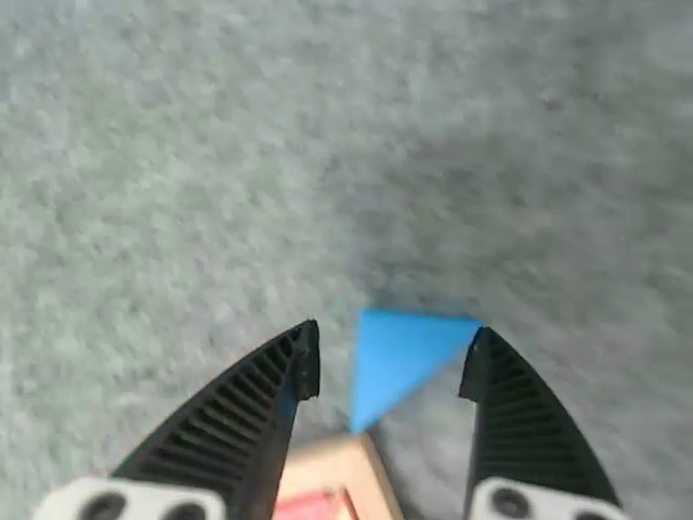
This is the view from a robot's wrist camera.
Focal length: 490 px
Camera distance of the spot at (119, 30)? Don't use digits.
Sixteen centimetres
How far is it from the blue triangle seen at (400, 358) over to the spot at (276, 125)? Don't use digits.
Eight centimetres
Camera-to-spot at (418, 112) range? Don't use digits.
Fourteen centimetres
